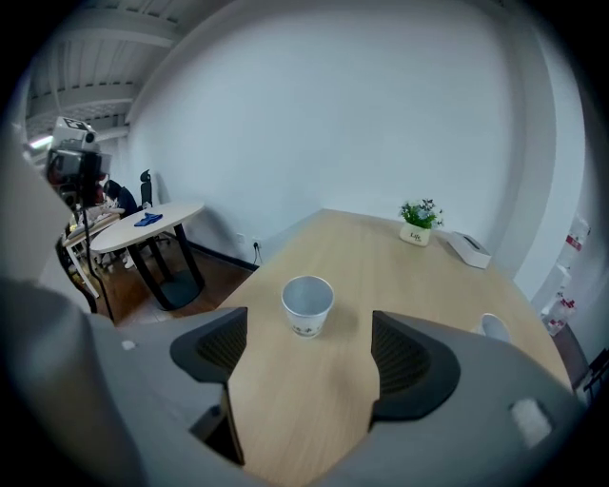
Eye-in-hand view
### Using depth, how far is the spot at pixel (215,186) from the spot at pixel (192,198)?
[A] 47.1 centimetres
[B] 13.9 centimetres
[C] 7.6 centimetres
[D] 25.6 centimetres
A

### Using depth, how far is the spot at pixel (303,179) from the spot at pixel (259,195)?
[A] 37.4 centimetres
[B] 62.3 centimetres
A

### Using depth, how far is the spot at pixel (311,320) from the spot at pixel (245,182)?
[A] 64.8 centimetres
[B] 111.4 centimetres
B

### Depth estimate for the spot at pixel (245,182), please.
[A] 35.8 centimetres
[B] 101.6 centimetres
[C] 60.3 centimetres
B

